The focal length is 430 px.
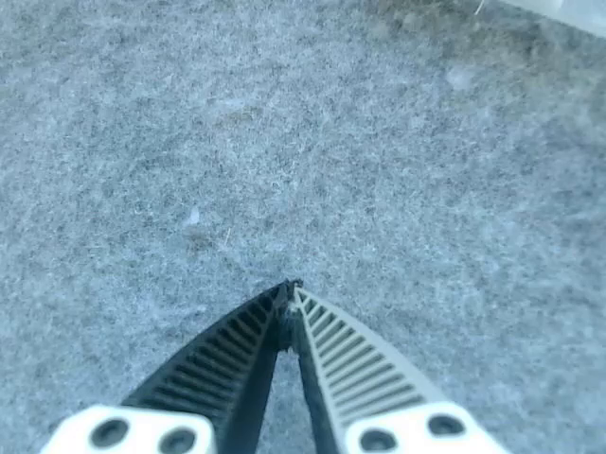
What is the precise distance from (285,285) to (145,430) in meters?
0.070

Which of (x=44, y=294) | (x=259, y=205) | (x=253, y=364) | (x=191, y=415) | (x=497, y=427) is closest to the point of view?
(x=191, y=415)

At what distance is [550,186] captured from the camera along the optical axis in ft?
0.395

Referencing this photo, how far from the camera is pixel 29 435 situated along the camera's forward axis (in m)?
0.163

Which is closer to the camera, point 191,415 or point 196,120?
point 191,415

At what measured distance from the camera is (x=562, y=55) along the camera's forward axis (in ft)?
0.399

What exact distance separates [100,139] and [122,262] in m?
0.049

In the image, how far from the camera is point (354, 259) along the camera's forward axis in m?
0.134

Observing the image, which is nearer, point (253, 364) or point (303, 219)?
point (253, 364)

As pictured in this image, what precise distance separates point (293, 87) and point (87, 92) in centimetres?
8.6

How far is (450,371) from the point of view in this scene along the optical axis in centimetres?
12.4

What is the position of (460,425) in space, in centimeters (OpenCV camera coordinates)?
(2.7, 3.4, 7.3)

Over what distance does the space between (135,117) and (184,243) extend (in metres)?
0.053

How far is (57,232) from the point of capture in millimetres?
168

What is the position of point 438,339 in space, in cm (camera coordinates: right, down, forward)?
(4.0, 3.3, 12.5)

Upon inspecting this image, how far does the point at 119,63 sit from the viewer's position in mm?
167

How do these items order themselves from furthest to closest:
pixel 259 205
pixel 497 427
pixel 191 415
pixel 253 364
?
pixel 259 205 → pixel 497 427 → pixel 253 364 → pixel 191 415

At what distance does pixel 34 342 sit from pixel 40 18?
0.135 metres

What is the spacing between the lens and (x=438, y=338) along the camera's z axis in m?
0.125

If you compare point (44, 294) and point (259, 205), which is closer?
point (259, 205)

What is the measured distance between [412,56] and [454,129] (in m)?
0.027

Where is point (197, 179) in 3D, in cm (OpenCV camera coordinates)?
(-3.8, -1.7, 15.2)

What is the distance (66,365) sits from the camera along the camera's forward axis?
0.529 ft
